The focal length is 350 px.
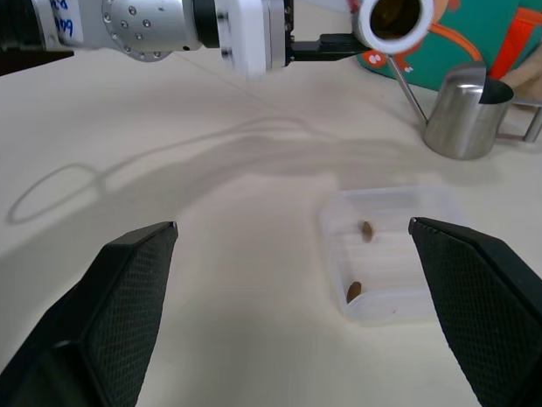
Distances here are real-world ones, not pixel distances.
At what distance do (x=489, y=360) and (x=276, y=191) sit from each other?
0.936 feet

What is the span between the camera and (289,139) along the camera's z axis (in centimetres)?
41.2

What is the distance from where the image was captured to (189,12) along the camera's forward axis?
208mm

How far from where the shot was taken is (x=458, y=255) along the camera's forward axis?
80 mm

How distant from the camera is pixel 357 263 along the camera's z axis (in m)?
0.28

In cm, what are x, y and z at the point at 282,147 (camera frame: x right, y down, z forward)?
(1.3, -6.6, 40.1)

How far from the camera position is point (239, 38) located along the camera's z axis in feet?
0.59

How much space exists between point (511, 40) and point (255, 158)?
14.12 inches

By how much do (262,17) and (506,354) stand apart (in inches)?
6.87

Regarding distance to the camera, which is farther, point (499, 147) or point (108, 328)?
point (499, 147)

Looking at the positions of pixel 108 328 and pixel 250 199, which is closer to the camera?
pixel 108 328

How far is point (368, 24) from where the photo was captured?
188 mm

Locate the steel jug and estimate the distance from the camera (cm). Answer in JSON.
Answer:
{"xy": [462, 115], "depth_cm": 36.2}

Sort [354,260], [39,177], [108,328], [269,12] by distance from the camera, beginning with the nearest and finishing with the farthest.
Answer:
[108,328]
[269,12]
[354,260]
[39,177]

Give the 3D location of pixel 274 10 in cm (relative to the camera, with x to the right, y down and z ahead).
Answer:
(0.1, -10.1, 17.6)

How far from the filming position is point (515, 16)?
16.25 inches

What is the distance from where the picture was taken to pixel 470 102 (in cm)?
35.2
